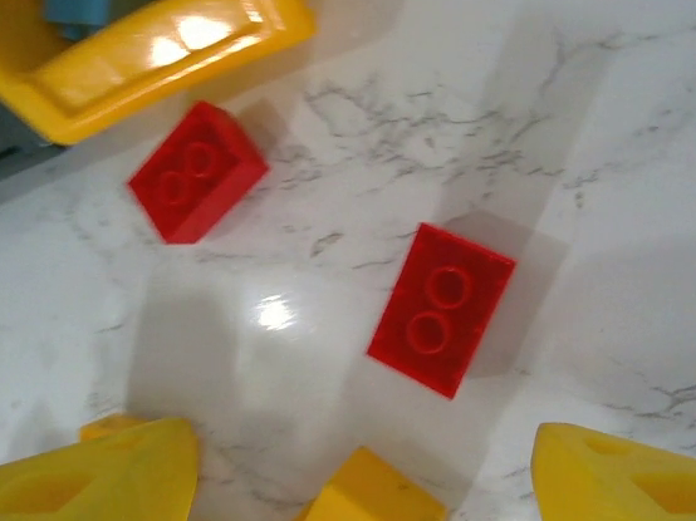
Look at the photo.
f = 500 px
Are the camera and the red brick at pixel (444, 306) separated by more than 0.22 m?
no
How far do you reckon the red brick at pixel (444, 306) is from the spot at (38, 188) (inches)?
Around 8.6 in, point to point.
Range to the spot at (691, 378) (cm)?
Depth: 14.7 cm.
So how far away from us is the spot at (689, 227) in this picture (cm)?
It's roughly 14.6 cm from the lens.
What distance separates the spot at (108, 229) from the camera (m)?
0.236 m or so.
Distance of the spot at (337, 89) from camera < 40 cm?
yes
